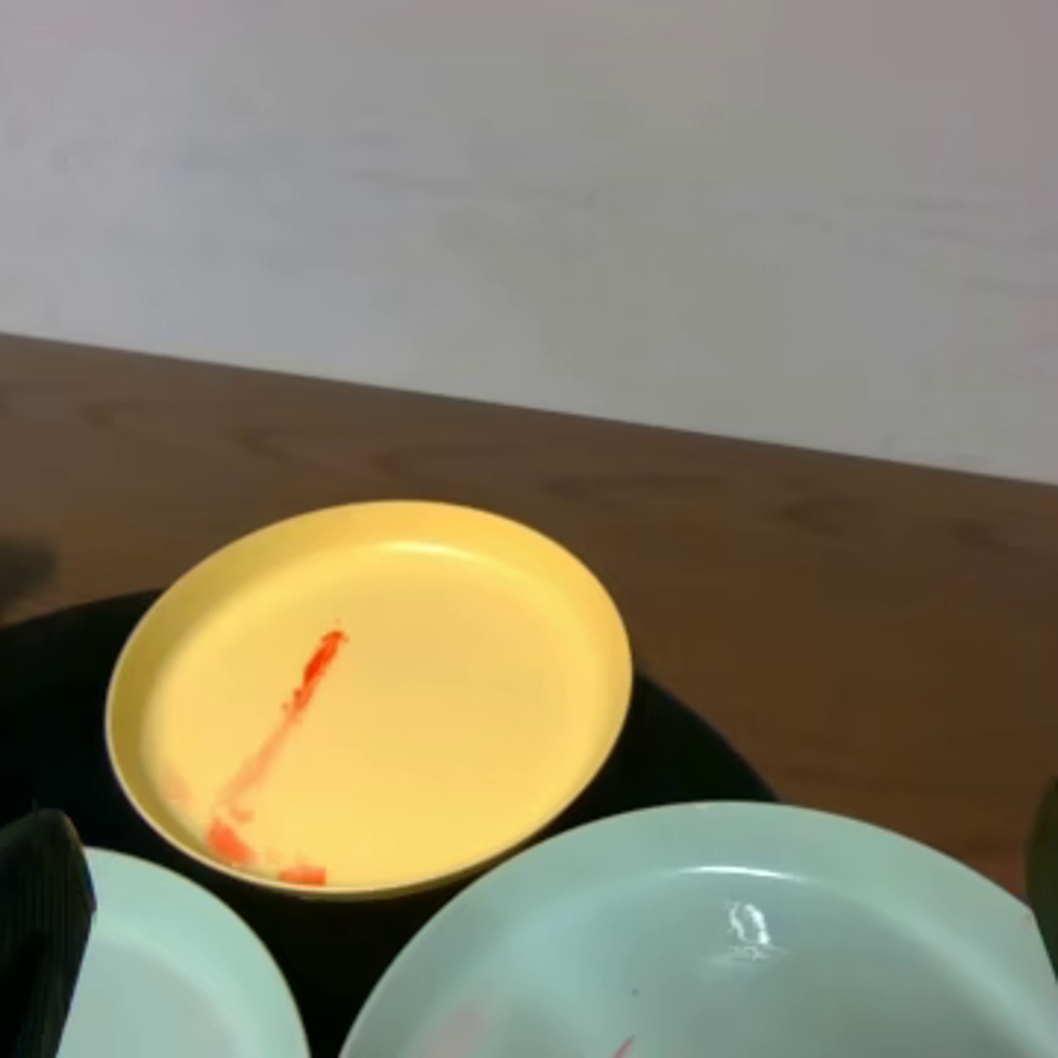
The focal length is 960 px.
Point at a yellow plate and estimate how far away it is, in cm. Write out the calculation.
Location: (371, 689)
Edges: (110, 699), (627, 699)
Apparent size = 627 - 110 = 517 px
True size ~ 17.8 cm
Distance from the camera = focal length * true size / apparent size = 960 * 17.8 / 517 = 33.1 cm
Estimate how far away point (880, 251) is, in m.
0.543
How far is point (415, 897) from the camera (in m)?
0.285
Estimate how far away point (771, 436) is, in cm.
61.2
